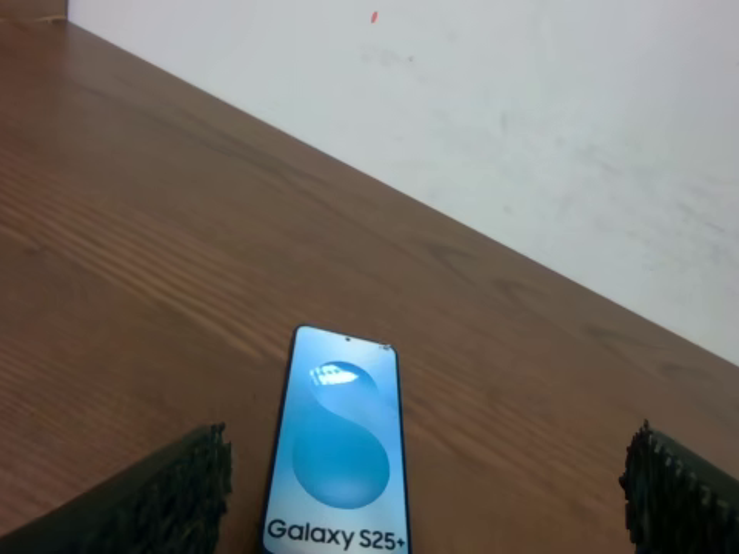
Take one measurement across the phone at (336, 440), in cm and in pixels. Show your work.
True size ≈ 7.5 cm
Edge pixels: (276, 440), (402, 440)
Size in the image = 402 − 276 = 126 px
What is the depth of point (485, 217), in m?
0.622
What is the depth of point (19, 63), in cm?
47.9
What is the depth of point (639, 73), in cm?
51.9
